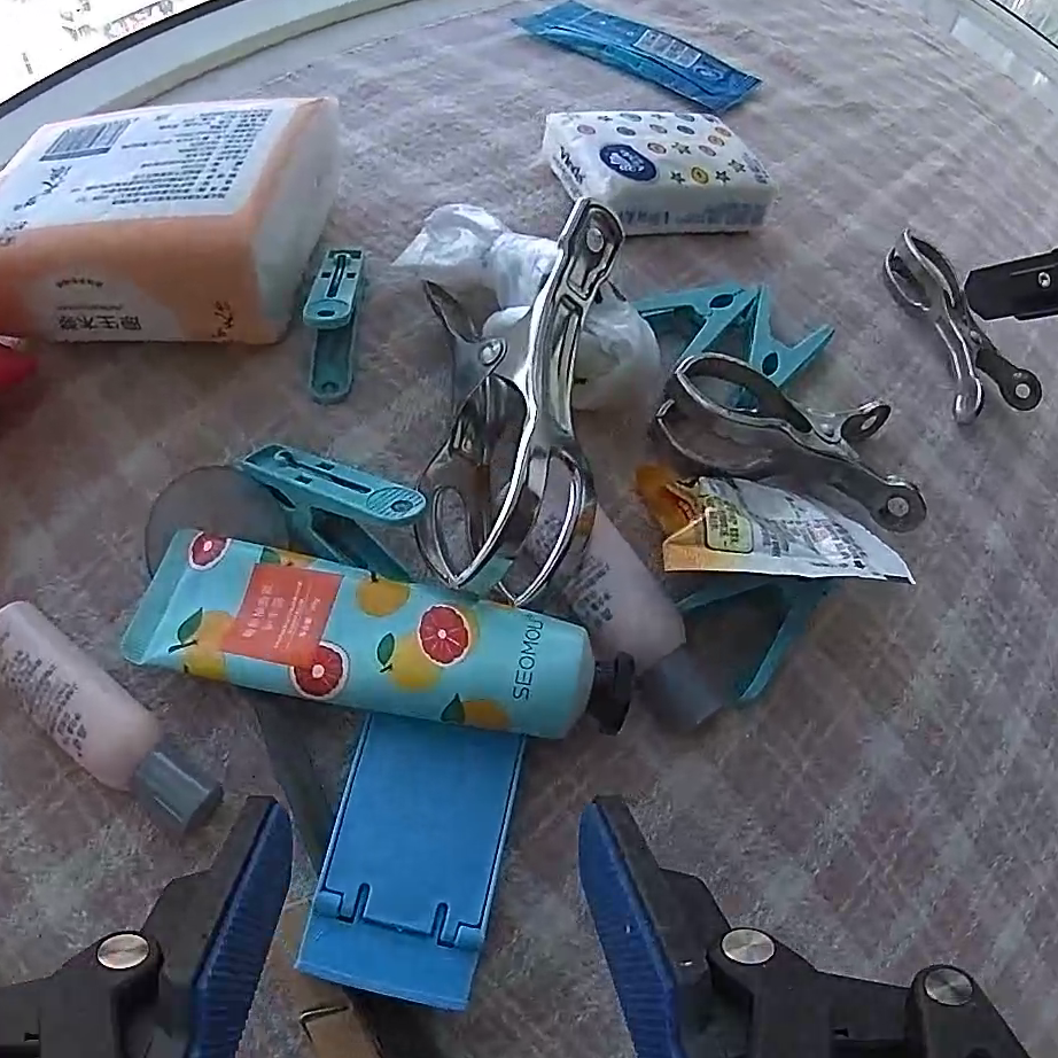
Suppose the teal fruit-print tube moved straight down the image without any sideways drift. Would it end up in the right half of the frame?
no
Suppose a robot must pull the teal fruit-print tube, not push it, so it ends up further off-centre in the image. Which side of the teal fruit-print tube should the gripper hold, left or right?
left
